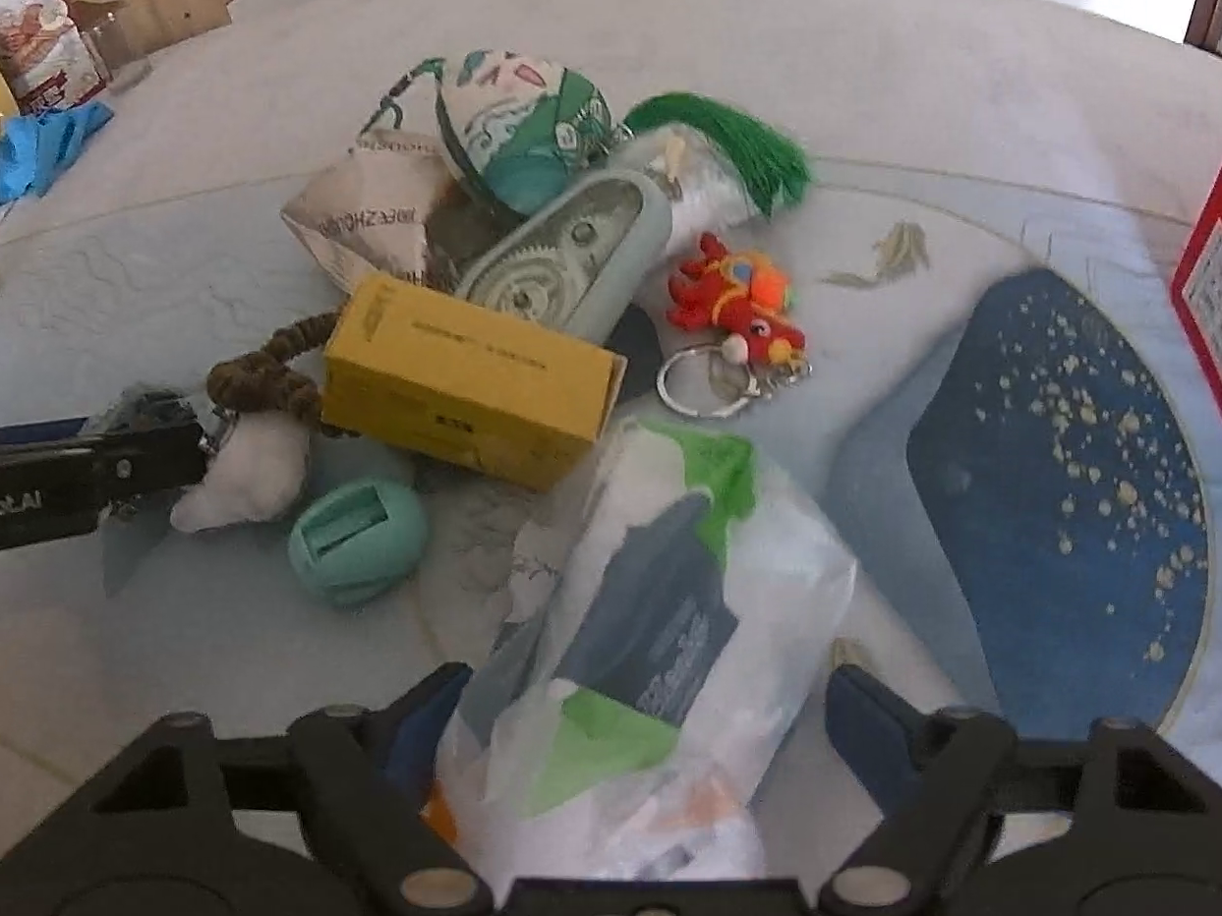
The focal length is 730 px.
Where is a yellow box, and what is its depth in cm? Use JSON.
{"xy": [436, 374], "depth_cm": 16.5}
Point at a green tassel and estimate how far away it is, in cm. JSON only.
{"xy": [774, 170], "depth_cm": 22.9}
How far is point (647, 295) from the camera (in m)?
0.234
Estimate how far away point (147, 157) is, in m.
0.361
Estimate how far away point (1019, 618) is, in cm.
17.1
